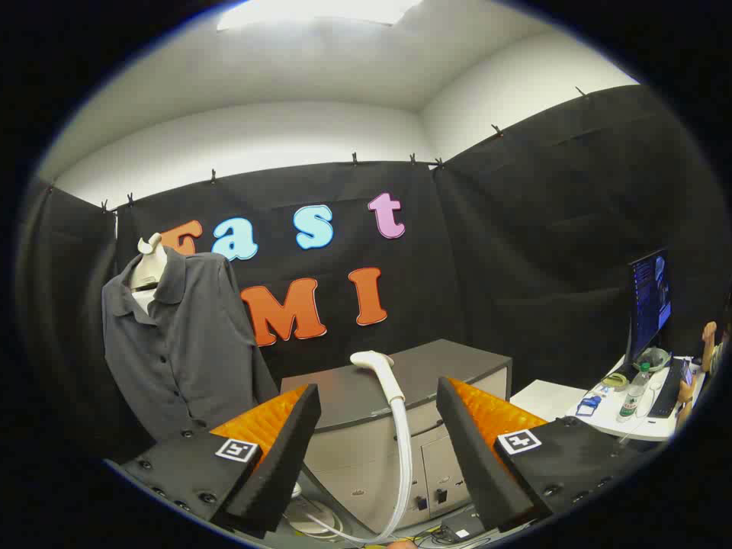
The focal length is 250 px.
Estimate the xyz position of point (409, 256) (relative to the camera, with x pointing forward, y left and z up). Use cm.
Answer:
(136.7, -24.6, 11.6)

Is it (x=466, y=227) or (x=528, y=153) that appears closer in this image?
(x=528, y=153)

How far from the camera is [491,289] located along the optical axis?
4.030 ft

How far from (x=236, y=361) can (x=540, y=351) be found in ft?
4.272

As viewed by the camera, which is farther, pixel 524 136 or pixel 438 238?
pixel 438 238

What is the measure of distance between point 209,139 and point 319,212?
118.0 cm

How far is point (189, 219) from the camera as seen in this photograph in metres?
1.049

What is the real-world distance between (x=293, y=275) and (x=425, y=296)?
0.727 metres

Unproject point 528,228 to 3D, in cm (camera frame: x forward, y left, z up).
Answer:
(99.2, -78.9, 26.5)

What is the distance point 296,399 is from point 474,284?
4.547 ft

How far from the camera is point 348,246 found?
1.277 meters

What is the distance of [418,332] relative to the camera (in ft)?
4.318

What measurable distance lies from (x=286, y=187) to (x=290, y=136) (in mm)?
619

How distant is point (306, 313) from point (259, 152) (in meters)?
1.243

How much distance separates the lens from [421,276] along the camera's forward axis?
136.5 centimetres

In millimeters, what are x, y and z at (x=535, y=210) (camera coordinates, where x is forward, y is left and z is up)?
(933, -809, 358)

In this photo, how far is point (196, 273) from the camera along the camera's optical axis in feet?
1.621

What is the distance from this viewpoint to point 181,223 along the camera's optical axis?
1.030 metres

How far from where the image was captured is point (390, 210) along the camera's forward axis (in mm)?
1375

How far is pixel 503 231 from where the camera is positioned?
1.126 m

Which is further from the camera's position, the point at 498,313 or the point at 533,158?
the point at 498,313
